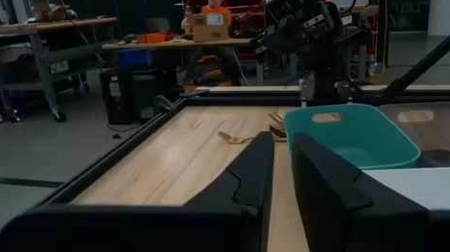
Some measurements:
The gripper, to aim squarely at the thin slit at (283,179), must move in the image down.
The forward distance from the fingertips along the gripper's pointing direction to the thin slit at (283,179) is 29.3 centimetres.
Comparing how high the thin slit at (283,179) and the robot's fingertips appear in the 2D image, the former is lower.
